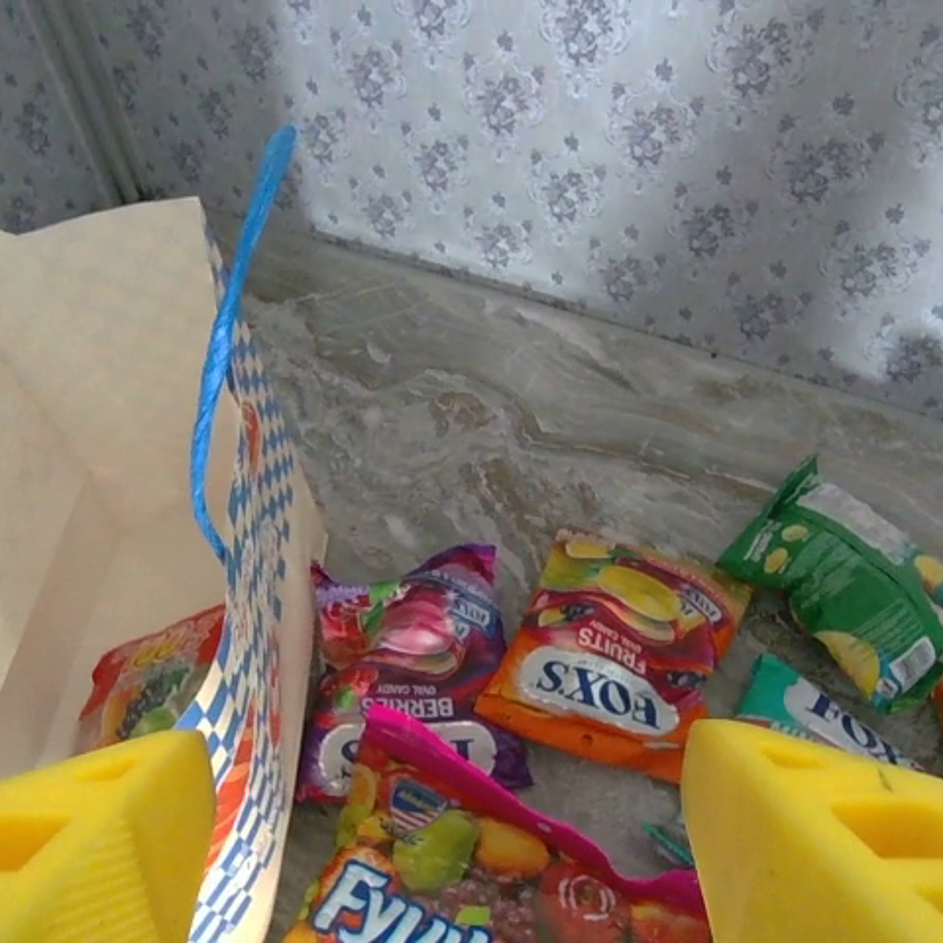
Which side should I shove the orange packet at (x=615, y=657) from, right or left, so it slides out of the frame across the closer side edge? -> left
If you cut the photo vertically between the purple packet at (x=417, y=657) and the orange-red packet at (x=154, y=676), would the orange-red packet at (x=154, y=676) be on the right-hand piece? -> no
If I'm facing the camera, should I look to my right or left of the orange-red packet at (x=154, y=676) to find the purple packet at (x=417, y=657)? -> left
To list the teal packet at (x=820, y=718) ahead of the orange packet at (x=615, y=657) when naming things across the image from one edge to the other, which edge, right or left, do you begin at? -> right
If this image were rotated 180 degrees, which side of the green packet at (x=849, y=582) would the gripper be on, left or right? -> right
